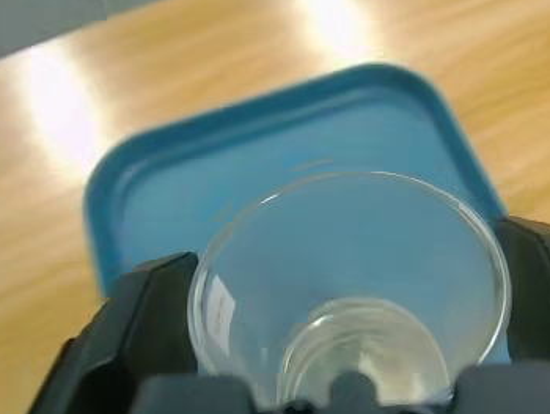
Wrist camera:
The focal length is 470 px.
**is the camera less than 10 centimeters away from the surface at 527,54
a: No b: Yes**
a

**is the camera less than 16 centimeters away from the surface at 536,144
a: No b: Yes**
a

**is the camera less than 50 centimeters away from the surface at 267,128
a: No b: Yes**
b

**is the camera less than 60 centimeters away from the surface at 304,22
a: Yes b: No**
a

